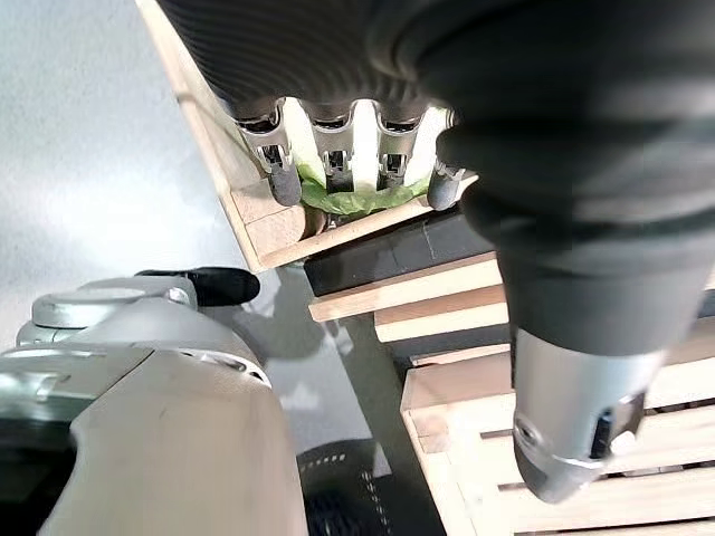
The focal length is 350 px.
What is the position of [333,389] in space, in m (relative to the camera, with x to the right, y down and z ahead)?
(-0.065, 0.192, 0.679)

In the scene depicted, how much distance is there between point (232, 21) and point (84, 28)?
2.449 ft

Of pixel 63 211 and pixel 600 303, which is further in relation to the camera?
pixel 63 211

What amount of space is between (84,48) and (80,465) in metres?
0.741

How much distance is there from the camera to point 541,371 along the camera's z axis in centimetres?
7.7

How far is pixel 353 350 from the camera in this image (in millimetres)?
672

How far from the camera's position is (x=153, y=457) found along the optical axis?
0.104 m

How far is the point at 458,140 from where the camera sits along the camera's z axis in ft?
0.214

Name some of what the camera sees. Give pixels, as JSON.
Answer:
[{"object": "greens", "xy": [349, 200]}]

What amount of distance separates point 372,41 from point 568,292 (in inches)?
2.20

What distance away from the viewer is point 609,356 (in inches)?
2.59

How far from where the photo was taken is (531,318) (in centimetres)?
7.3

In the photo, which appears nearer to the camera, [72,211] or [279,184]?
[279,184]

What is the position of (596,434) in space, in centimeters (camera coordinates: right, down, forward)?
(4.9, 3.1, 7.7)

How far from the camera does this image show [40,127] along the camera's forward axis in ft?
1.851

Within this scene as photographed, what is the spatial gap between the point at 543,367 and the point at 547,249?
0.029 m

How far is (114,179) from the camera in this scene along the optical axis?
60.0 centimetres

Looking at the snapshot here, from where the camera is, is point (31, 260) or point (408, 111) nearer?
point (408, 111)
